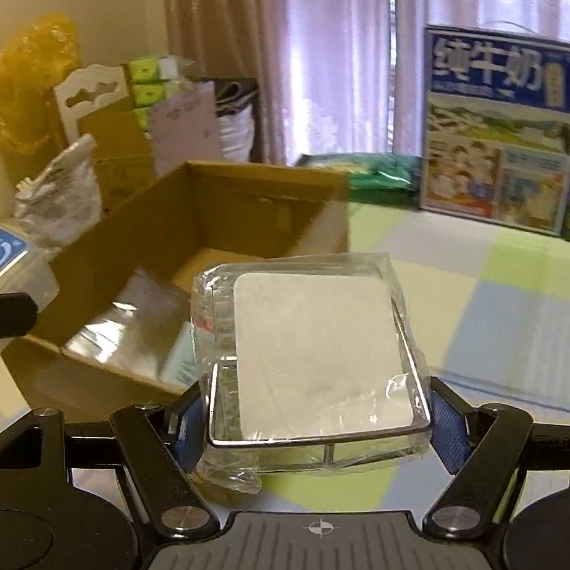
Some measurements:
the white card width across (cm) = 5
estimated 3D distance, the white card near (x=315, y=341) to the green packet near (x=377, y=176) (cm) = 59
